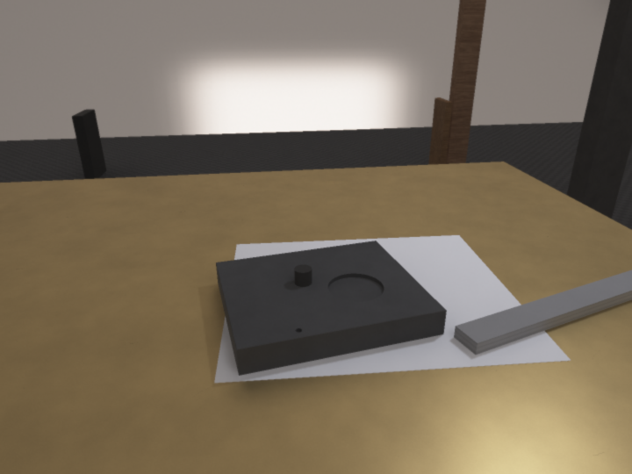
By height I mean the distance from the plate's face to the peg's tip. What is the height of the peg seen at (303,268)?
1.5 centimeters.
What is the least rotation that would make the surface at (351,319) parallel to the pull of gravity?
90 deg.
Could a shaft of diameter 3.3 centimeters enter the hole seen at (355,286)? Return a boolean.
True
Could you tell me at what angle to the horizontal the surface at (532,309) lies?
0 deg.
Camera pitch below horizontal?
24 deg.
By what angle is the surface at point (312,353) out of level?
90 deg.
